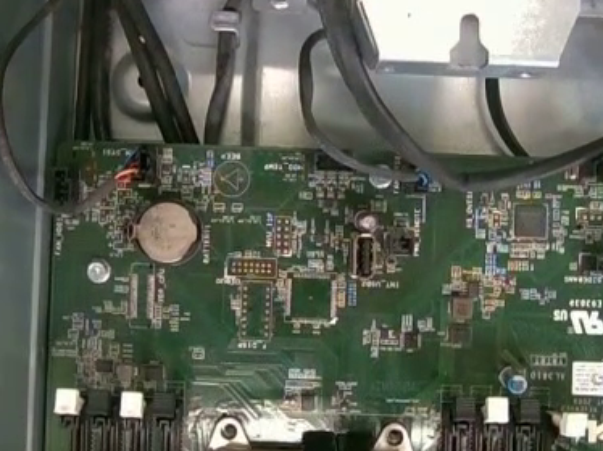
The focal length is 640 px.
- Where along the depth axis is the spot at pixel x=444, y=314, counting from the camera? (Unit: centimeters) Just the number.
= 21.7
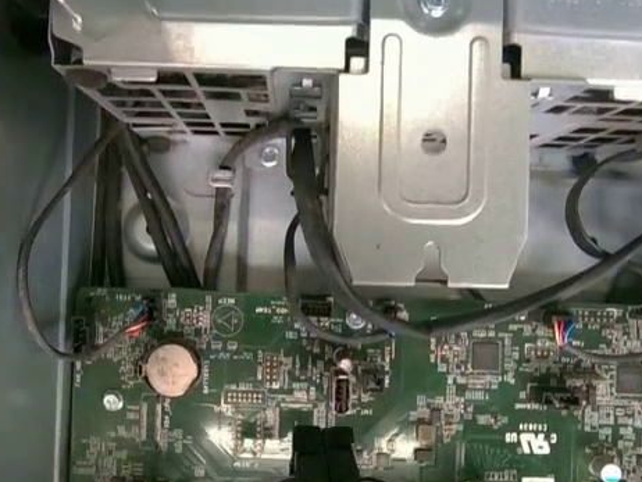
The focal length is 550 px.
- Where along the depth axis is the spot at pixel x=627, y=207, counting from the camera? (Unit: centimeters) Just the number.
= 24.0
